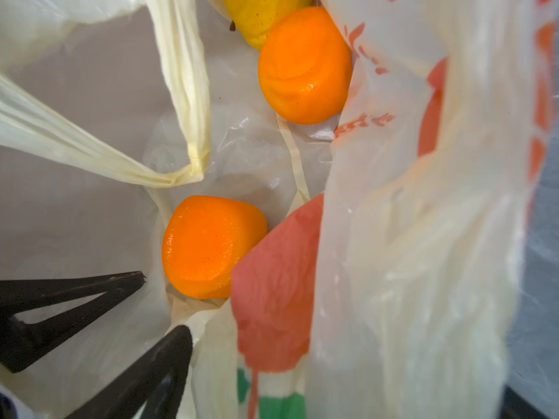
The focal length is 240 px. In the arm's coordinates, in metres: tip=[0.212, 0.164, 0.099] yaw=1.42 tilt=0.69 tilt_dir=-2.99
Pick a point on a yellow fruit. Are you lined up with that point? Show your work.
Yellow fruit: pixel (255, 15)
Going straight down, the gripper lands at: (331, 296)
Offset right in the picture ≈ -0.042 m
Offset up in the picture ≈ 0.188 m
Picture right, in the arm's axes = (cos(yaw), sin(yaw)) = (cos(1.42), sin(1.42)) = (0.150, 0.989)
Picture up, in the arm's axes = (-sin(yaw), cos(yaw)) = (-0.989, 0.150)
Move = offset right × picture right + offset up × picture up = -0.042 × (0.150, 0.989) + 0.188 × (-0.989, 0.150) = (-0.192, -0.013) m
Goal = tip + move = (0.212, 0.164) + (-0.192, -0.013) = (0.020, 0.151) m
Distance to move = √((-0.192)² + (-0.013)²) = 0.192 m
Lined up (within 0.02 m)? 0.192 ≥ 0.02, so no
